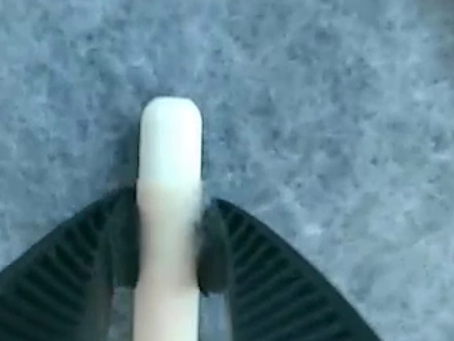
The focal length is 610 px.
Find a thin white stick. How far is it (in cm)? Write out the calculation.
Position in the image: (167, 139)
Endpoints: (140, 256), (195, 257)
Apparent size = √((195 - 140)² + (257 - 256)²) = 55 px
Actual size ≈ 1.0 cm
Depth = focal length × actual size / apparent size = 610 × 1.0 / 55 = 11.1 cm
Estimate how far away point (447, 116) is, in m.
0.120
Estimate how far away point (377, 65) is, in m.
0.118
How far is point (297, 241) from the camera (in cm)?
12.1
